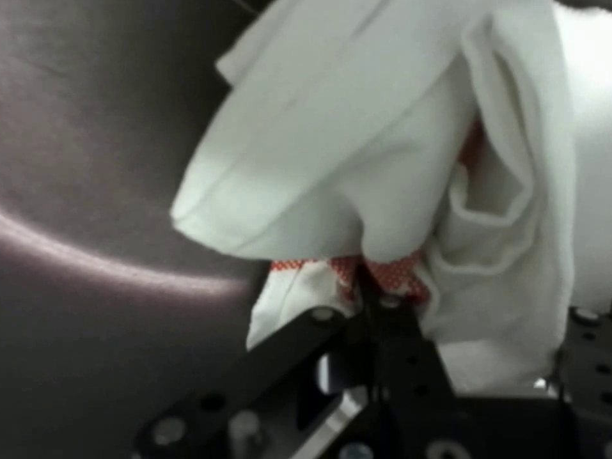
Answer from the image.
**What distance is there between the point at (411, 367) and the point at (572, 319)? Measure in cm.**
5.3 cm

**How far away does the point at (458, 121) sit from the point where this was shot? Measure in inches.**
4.6 in

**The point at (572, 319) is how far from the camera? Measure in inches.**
4.6 in

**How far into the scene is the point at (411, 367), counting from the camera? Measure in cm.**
9.2 cm

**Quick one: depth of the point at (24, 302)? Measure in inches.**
6.5 in

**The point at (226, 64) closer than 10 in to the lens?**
Yes

